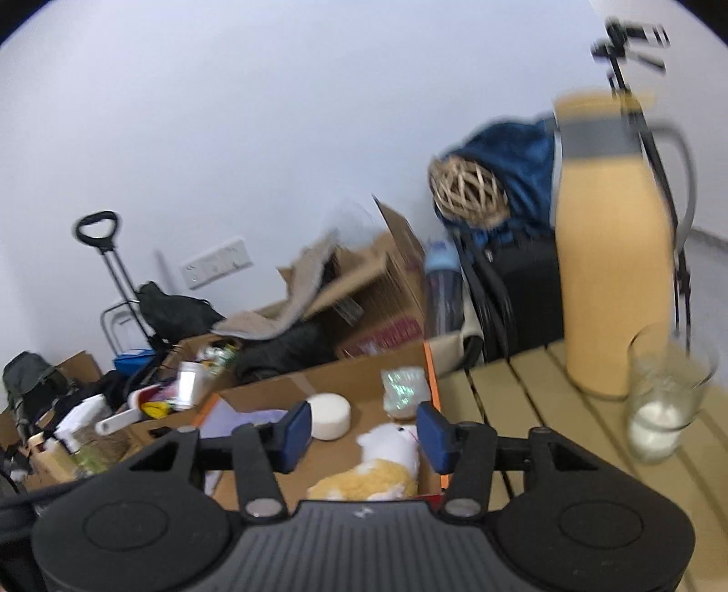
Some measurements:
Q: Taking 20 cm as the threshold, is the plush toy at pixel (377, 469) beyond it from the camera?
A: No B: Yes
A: B
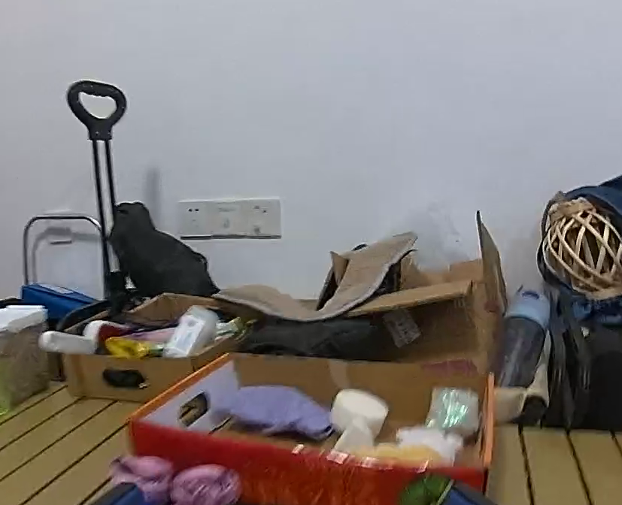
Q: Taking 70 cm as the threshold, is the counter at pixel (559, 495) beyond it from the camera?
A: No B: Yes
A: A
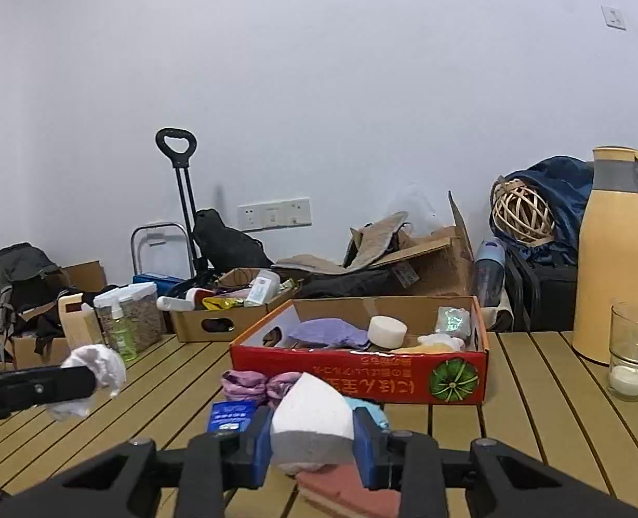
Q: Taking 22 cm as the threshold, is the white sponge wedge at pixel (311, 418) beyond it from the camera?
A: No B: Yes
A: A
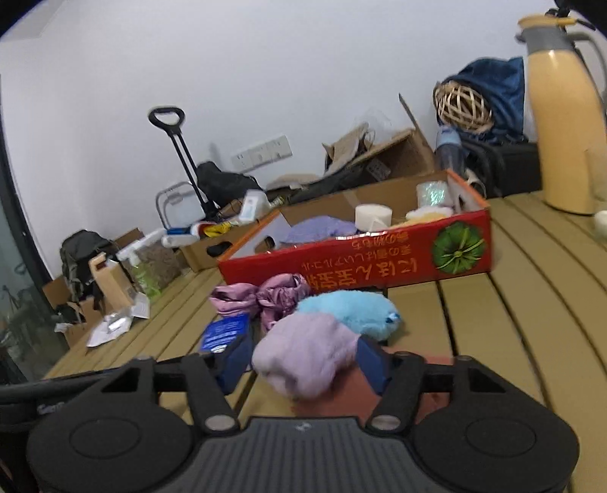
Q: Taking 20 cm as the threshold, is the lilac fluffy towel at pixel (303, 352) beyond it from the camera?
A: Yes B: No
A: B
